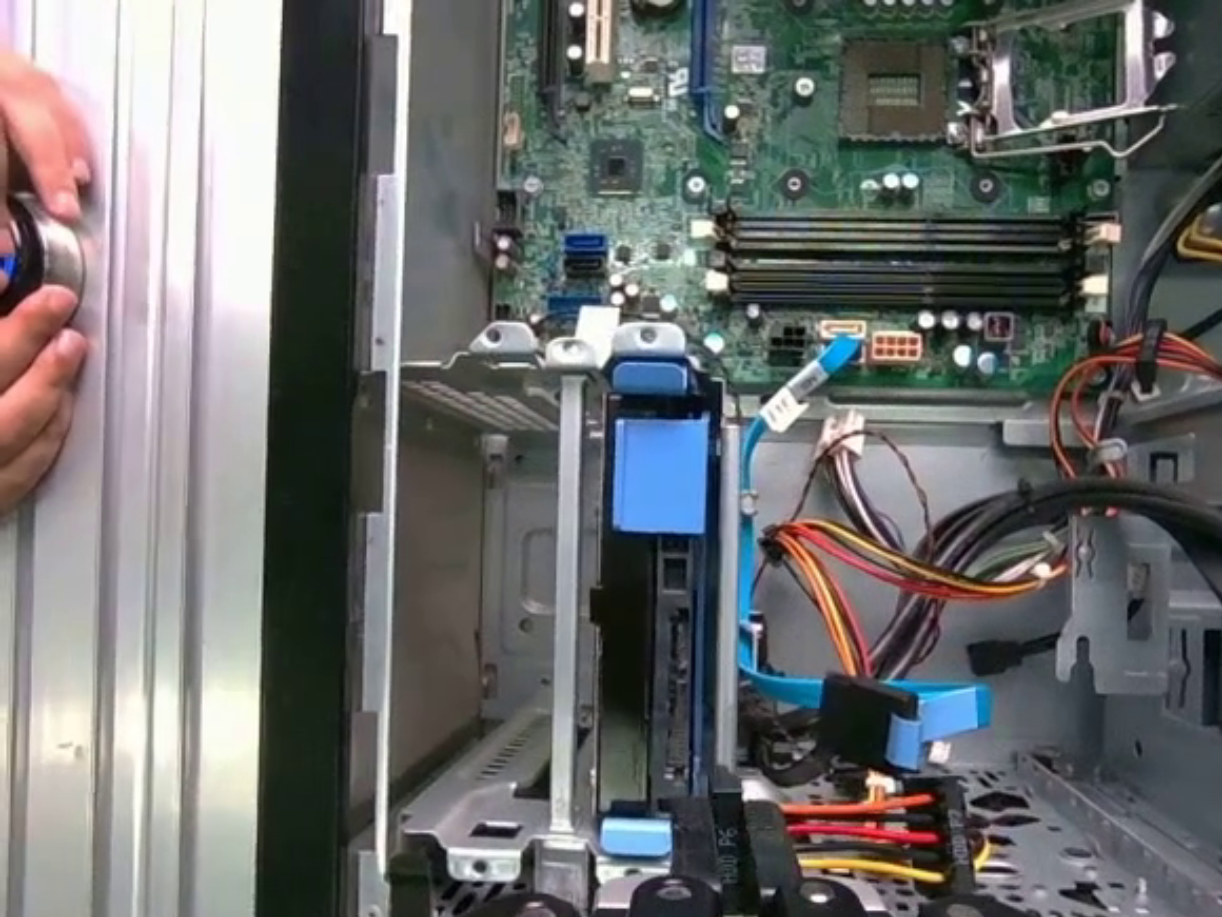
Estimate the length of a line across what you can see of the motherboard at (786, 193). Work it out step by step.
Actual size ~ 24.2 cm
Edges: (501, 189), (1114, 198)
Apparent size = sqrt((1114 - 501)**2 + (198 - 189)**2) = 613 px
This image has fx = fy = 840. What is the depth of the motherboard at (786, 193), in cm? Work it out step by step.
Depth = focal length * actual size / apparent size = 840 * 24.2 / 613 = 33.2 cm
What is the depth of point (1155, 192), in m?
0.332
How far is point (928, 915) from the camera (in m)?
0.106
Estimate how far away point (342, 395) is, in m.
0.181
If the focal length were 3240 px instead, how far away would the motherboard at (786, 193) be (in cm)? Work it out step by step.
Depth = focal length * actual size / apparent size = 3240 * 24.2 / 613 = 127.9 cm
